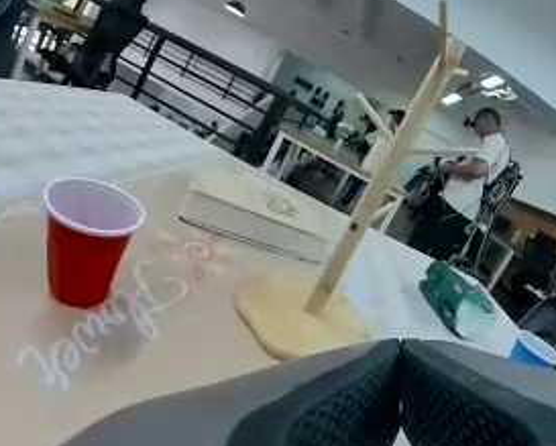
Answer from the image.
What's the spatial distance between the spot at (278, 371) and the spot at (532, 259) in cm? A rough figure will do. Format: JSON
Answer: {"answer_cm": 366}
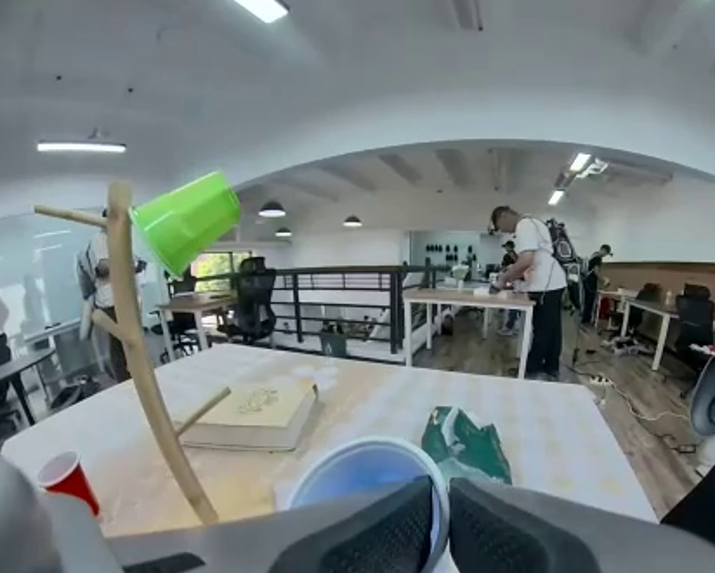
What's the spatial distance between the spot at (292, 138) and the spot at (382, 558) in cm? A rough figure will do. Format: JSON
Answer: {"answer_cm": 382}
